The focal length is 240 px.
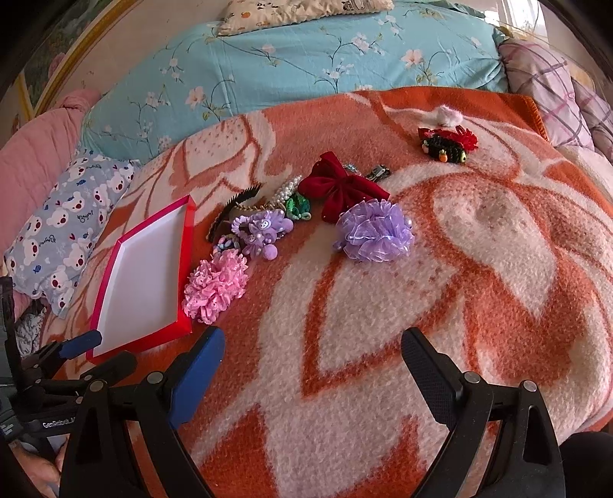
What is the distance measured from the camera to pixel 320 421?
0.135 meters

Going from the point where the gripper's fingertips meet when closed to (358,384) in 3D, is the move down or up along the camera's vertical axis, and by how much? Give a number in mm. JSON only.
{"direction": "down", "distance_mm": 46}

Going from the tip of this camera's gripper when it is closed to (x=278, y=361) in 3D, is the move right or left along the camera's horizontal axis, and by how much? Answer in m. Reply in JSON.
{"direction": "left", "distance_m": 0.026}

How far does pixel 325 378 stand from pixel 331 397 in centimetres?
1.5

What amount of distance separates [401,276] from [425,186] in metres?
0.146

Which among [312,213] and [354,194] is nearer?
[354,194]

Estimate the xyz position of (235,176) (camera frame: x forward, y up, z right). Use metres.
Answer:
(0.447, 0.180, -0.155)

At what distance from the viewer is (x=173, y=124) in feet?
1.682

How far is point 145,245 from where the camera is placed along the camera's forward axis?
1.259ft

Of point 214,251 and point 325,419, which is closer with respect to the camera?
point 325,419

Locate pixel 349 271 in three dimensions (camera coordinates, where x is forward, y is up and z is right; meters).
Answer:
(0.213, -0.007, 0.035)

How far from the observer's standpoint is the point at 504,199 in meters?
0.210

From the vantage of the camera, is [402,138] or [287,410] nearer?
[287,410]

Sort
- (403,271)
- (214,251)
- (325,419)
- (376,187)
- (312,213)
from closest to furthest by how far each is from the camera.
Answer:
(325,419) < (403,271) < (376,187) < (312,213) < (214,251)

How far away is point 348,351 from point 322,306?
1.82 inches

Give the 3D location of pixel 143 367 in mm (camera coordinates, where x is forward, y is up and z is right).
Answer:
(222, -130, -210)

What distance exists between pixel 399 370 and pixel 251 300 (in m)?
0.155

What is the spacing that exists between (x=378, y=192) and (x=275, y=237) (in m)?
0.130

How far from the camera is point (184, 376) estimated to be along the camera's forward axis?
0.071m

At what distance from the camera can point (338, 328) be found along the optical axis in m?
0.177

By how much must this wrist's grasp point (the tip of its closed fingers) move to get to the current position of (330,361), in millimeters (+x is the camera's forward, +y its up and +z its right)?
(33, -35, 13)

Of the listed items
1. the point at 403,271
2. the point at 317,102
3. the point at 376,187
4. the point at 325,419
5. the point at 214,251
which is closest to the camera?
the point at 325,419

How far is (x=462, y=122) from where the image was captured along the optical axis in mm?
338

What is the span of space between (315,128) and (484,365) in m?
0.506

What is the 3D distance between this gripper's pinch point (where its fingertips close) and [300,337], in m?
0.059

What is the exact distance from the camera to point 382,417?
4.91 inches

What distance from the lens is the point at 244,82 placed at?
1.476ft
